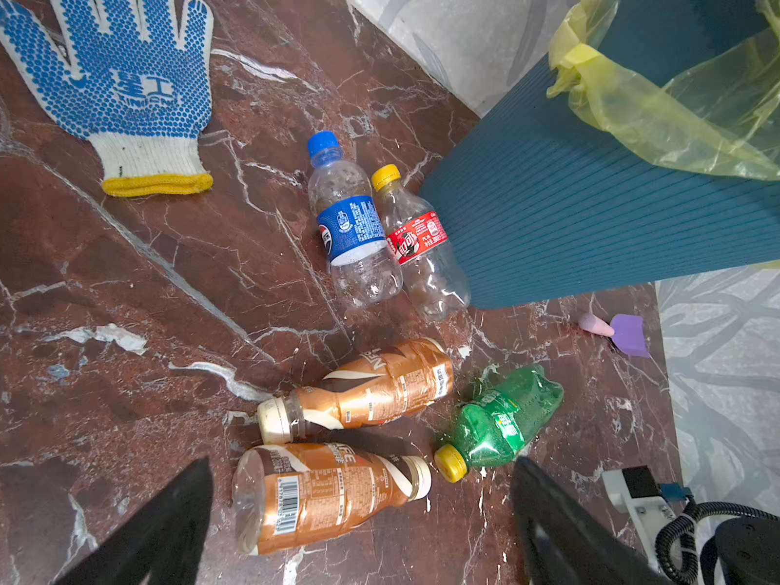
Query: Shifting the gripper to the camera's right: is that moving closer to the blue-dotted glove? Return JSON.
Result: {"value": "no"}
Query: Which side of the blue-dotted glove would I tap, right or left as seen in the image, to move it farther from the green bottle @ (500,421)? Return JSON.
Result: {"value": "right"}
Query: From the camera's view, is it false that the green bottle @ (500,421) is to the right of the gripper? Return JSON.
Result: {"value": "no"}
